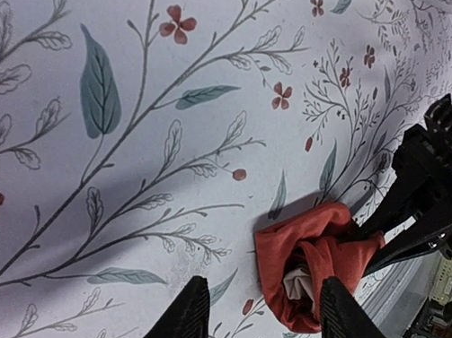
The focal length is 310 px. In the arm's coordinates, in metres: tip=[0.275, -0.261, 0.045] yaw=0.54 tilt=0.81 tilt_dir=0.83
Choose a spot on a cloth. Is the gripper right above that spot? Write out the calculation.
Cloth: pixel (312, 238)
Where the gripper would land: (194, 240)
Gap right in the image ≈ 0.066 m
Gap up in the image ≈ -0.022 m
Image right, in the arm's axes = (cos(yaw), sin(yaw)) = (cos(0.54), sin(0.54)) = (0.858, 0.514)
Image up, in the arm's axes = (-sin(yaw), cos(yaw)) = (-0.514, 0.858)
Move = gap right × image right + gap up × image up = 0.066 × (0.858, 0.514) + (-0.022) × (-0.514, 0.858) = (0.068, 0.015) m
Target = tip + move = (0.275, -0.261) + (0.068, 0.015) = (0.343, -0.246) m
Length of the move = √(0.068² + 0.015²) = 0.070 m
Lined up (within 0.02 m)? 0.070 ≥ 0.02, so no
